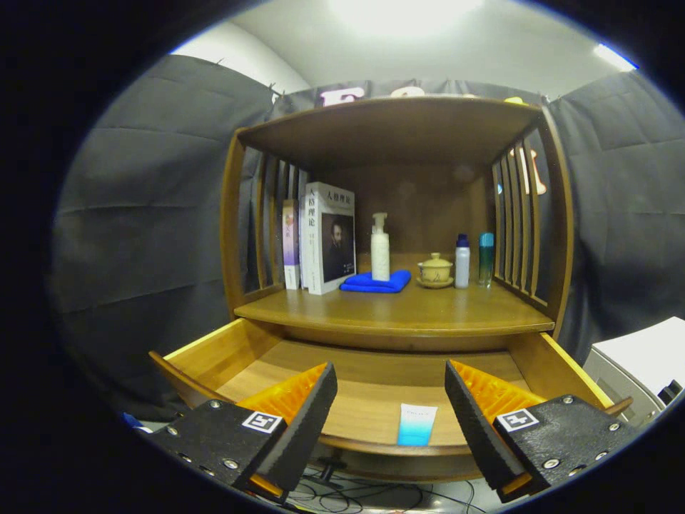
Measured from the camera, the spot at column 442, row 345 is 15.0 inches away.
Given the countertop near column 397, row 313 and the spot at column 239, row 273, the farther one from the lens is the spot at column 239, row 273.
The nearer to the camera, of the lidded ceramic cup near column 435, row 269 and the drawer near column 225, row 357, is the drawer.
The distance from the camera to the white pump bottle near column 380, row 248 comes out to 21.8 inches.
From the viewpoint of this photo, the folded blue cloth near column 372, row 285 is 19.8 inches away.
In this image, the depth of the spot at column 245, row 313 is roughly 15.0 inches.
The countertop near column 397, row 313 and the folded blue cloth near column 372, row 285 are 6.1 inches apart.
